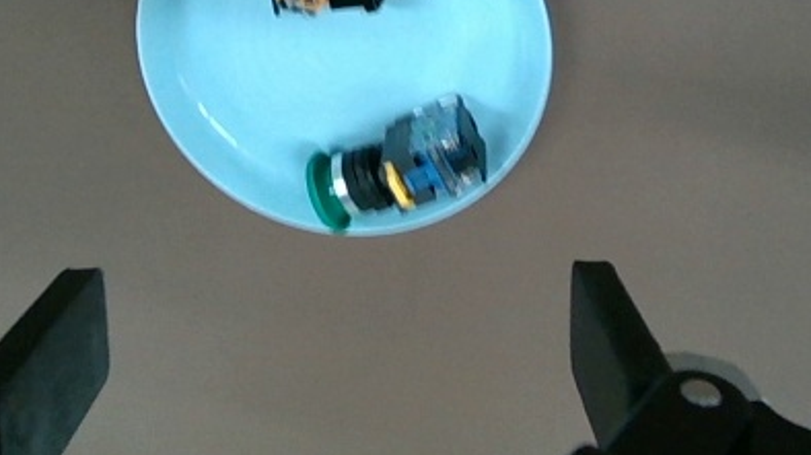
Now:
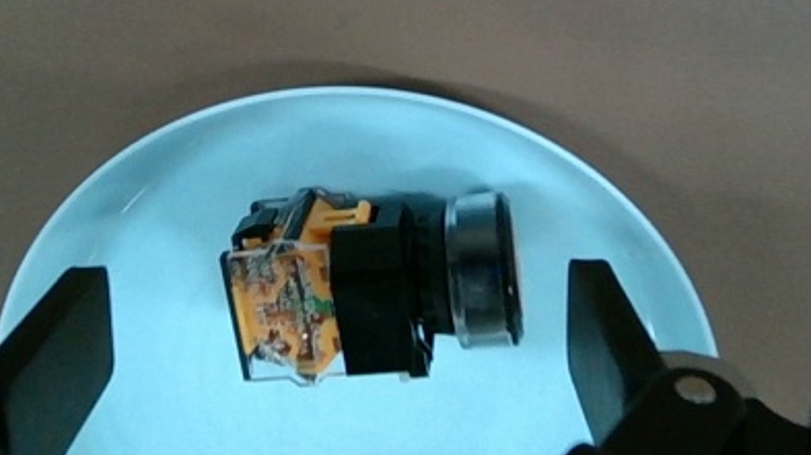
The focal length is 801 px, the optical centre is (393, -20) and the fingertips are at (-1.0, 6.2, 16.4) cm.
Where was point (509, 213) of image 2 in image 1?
out of view
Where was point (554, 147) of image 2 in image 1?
out of view
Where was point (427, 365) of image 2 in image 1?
[375, 6]
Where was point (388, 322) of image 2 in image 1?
out of view
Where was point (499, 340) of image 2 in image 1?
out of view
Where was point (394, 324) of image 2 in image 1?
out of view
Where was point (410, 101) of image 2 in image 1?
out of view
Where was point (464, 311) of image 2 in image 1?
out of view
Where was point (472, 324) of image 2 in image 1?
out of view
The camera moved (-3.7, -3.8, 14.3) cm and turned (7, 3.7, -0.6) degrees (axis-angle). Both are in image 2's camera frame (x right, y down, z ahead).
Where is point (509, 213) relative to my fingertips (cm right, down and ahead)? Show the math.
Same point in image 1: out of view, so can't triangulate
Depth ≈ 18.8 cm
Right of the camera = (x − centre x) × depth / focal length = (509 − 393) × 18.8 / 801 = 2.7 cm
Down from the camera = (y − centre y) × depth / focal length = (213 − (-20)) × 18.8 / 801 = 5.5 cm
Offset = (right, down, depth) − fingertips = (2.7, 5.5, 18.8) − (-1.0, 6.2, 16.4) = (3.7, -0.7, 2.4) cm
Is that point where the fingertips would close? no
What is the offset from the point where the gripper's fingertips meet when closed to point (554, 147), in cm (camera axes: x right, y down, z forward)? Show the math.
Same point in image 1: out of view, so can't triangulate
Depth ≈ 18.7 cm
Right of the camera = (x − centre x) × depth / focal length = (554 − 393) × 18.7 / 801 = 3.8 cm
Down from the camera = (y − centre y) × depth / focal length = (147 − (-20)) × 18.7 / 801 = 3.9 cm
Offset = (right, down, depth) − fingertips = (3.8, 3.9, 18.7) − (-1.0, 6.2, 16.4) = (4.8, -2.3, 2.3) cm
Is that point where the fingertips would close? no
